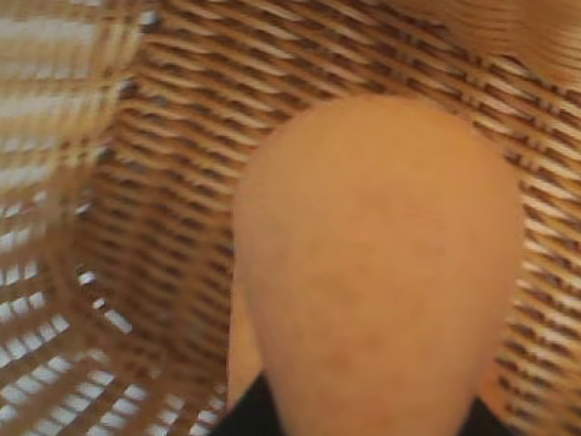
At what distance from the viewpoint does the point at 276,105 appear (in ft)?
0.686

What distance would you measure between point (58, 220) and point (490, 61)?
13.5cm

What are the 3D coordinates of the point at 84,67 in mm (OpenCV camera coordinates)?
(-57, -42, 212)

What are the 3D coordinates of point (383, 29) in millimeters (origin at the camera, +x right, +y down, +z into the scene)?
(25, -51, 198)

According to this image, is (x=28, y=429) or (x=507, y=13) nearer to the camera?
(x=507, y=13)

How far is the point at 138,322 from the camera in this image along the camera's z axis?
0.766 ft

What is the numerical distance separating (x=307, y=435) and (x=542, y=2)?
0.101m

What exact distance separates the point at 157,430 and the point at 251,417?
140 millimetres

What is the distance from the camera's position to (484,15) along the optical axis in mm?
164

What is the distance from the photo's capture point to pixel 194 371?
0.229 meters

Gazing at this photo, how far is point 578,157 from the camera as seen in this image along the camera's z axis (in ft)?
0.614

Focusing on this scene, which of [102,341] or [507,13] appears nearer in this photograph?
[507,13]

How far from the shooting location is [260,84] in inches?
8.23

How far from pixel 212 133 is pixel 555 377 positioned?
0.383ft

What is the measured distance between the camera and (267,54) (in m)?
0.209

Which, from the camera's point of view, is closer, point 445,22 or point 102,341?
point 445,22

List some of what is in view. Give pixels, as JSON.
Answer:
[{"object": "orange", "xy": [375, 273]}]

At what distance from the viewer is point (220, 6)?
0.210 m
